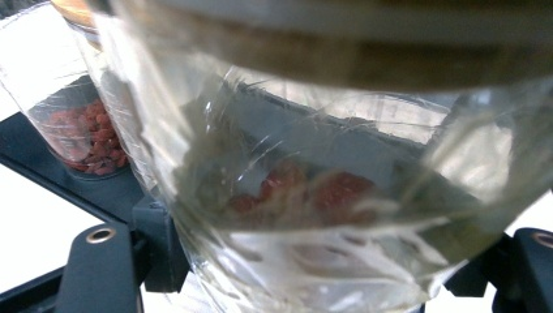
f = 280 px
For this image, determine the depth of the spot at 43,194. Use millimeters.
~233 mm
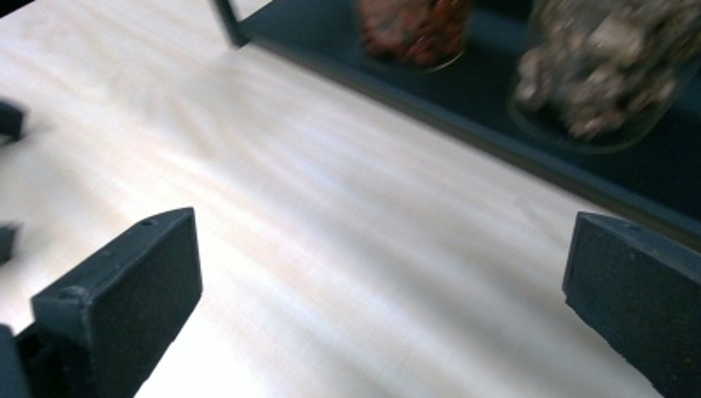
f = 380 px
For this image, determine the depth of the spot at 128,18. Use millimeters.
~307 mm
